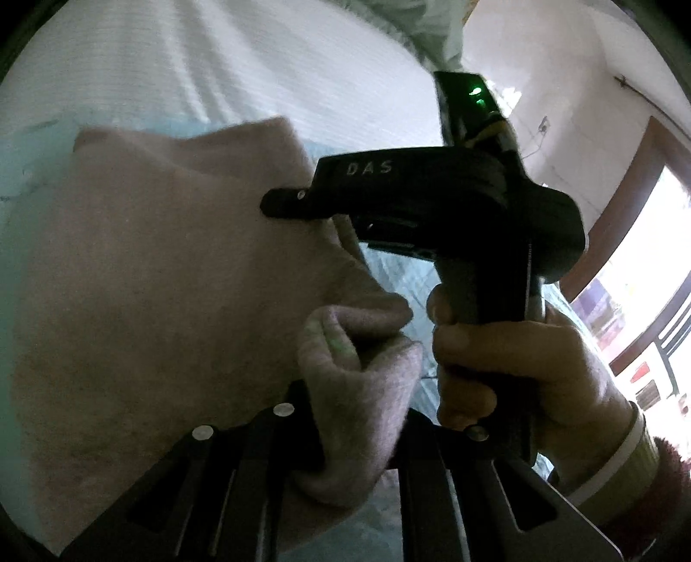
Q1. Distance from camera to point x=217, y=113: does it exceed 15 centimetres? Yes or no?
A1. Yes

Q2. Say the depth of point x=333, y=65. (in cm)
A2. Estimated at 32.1 centimetres.

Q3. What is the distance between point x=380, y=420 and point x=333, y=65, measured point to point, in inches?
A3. ~18.8 inches

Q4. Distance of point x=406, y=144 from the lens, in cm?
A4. It's roughly 50.4 centimetres from the lens.

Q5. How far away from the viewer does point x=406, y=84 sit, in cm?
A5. 40.6 centimetres, roughly.

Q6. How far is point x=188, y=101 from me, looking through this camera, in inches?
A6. About 9.8 inches from the camera.

